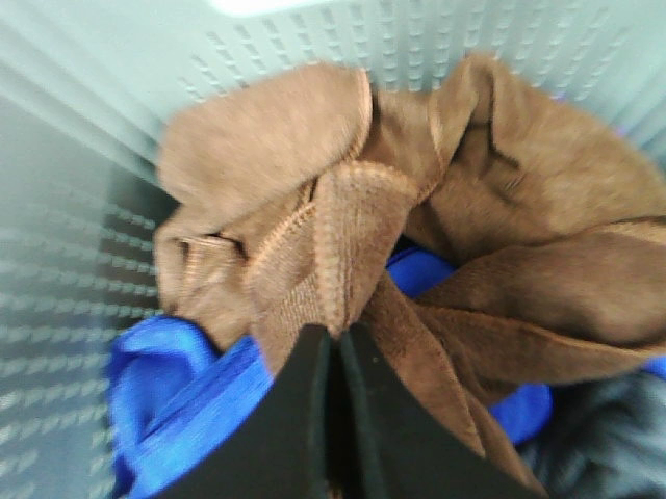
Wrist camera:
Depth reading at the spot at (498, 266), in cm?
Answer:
Somewhere near 19.2cm.
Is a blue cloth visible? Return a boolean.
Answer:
True
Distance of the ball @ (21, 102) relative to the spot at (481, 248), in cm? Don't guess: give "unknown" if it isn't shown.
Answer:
unknown
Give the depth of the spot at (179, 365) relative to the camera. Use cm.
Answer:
Close to 22.0cm.
